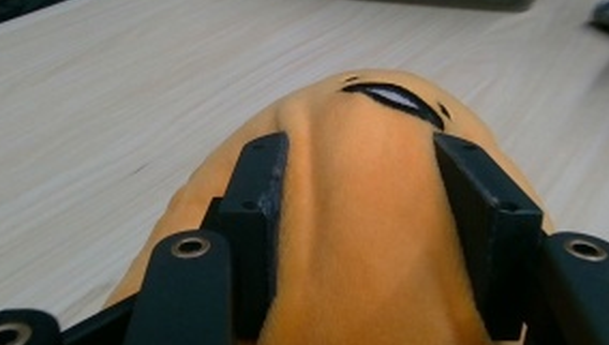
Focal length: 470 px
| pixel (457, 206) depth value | 8.8cm. |
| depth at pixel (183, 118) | 32.1cm. |
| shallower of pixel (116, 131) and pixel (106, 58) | Pixel (116, 131). |
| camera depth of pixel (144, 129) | 31.4cm. |
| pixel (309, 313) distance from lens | 7.8cm. |
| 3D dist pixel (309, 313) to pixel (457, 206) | 3.4cm. |
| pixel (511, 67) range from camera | 36.1cm. |
